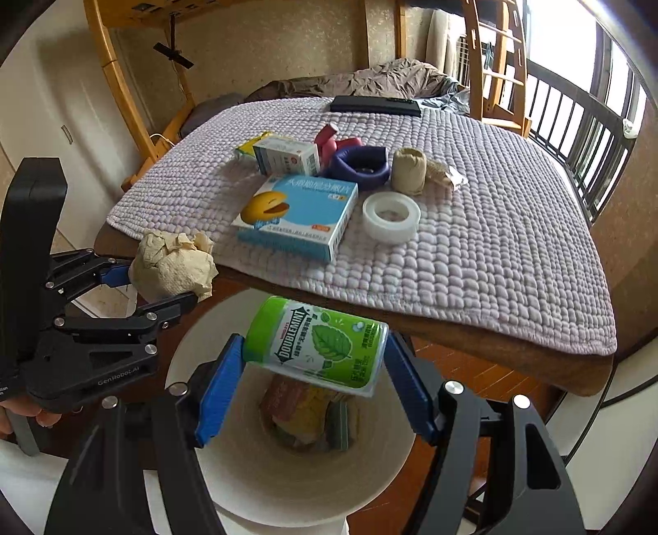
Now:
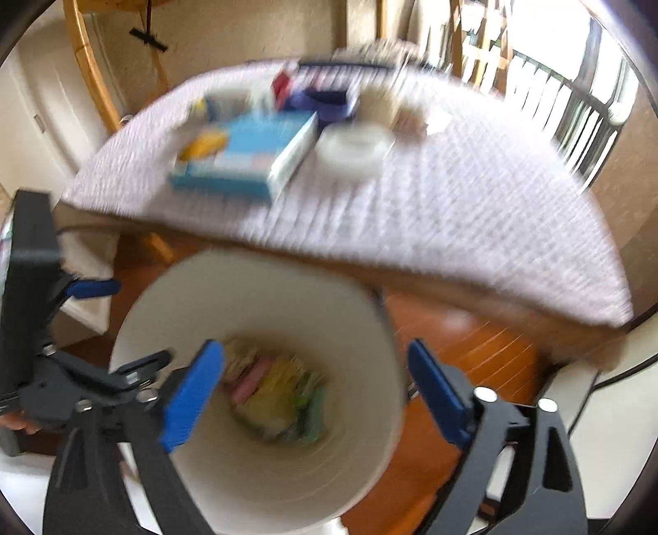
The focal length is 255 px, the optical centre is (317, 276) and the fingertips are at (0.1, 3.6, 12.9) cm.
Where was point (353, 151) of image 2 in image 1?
[390, 218]
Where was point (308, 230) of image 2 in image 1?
[358, 284]
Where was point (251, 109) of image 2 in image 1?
[302, 171]
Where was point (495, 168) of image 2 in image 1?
[508, 218]
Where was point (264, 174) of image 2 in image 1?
[323, 242]
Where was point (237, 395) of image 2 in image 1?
[274, 407]
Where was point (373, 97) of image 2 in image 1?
[404, 166]
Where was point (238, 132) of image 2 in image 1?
[294, 195]
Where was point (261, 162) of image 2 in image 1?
[320, 231]
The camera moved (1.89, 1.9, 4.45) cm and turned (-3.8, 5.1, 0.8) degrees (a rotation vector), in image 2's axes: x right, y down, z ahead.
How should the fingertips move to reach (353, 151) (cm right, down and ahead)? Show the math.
In image 1: (390, 218)
Lens distortion: too large to triangulate
Depth by eye ≈ 17.2 cm
Right of the camera ≈ 2.6 cm
Down from the camera ≈ -9.3 cm
Offset = (right, down, depth) − fingertips = (2.6, -9.3, 17.2) − (0.1, 3.6, 12.9) = (2.5, -12.9, 4.3) cm
Between the fingers? no
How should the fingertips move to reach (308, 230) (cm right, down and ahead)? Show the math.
In image 1: (358, 284)
Lens distortion: small
Corrected for the turn = (358, 284) rotated by (3.8, -5.1, -0.8) degrees = (335, 267)
Parallax in y = 267 − 230 = 37 px
Pixels from centre = 267 − 276 = -9 px
Depth = (focal length × move down − pixels from centre × move ahead) / parallax = (255 × 1.9 − (-9) × 4.45) / 37 = (484.5 − (-40.05)) / 37 = 524.55 / 37 = 14.2 cm
Right of the camera = (x − centre x) × depth / focal length = (308 − 317) × 14.2 / 255 = -0.5 cm
Down from the camera = (y − centre y) × depth / focal length = (230 − 276) × 14.2 / 255 = -2.6 cm
Offset = (right, down, depth) − fingertips = (-0.5, -2.6, 14.2) − (0.1, 3.6, 12.9) = (-0.6, -6.2, 1.3) cm
Between the fingers? no
